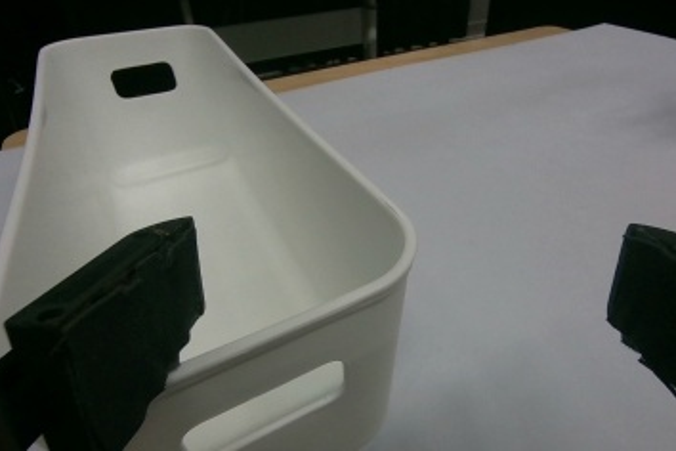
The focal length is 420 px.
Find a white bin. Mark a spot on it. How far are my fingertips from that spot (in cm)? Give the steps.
Where the fingertips would meet: at (402, 249), depth ≈ 11.4 cm
White bin: at (199, 150), depth ≈ 32.4 cm
Ahead = object depth - fingertip depth = 32.4 - 11.4 = 21.0 cm
Right of the fingertips ≈ -14.1 cm
Down from the fingertips ≈ -6.4 cm
Total distance = sqrt(ahead^2 + right^2 + down^2) = sqrt(21.0^2 + (-14.1)^2 + (-6.4)^2) = 26.1 cm
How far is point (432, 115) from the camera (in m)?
0.391
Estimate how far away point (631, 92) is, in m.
0.425
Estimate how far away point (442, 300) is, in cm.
21.7
